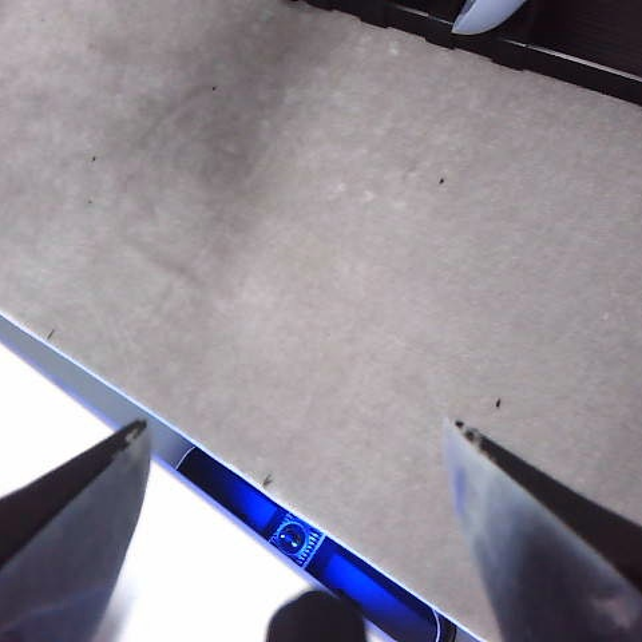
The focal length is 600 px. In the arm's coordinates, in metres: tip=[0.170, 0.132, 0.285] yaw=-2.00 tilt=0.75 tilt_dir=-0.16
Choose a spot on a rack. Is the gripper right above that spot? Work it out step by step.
Rack: at (566, 60)
Where the gripper would land: (407, 501)
Gap right in the picture ≈ 0.126 m
Gap up in the picture ≈ 0.293 m
Picture right, in the arm's axes = (cos(yaw), sin(yaw)) = (cos(-2.00), sin(-2.00)) = (-0.416, -0.909)
Picture up, in the arm's axes = (-sin(yaw), cos(yaw)) = (0.909, -0.416)
Move = gap right × picture right + gap up × picture up = 0.126 × (-0.416, -0.909) + 0.293 × (0.909, -0.416) = (0.214, -0.236) m
Goal = tip + move = (0.170, 0.132) + (0.214, -0.236) = (0.384, -0.104) m
Distance to move = √(0.214² + (-0.236)²) = 0.319 m
Lined up (within 0.02 m)? 0.319 ≥ 0.02, so no
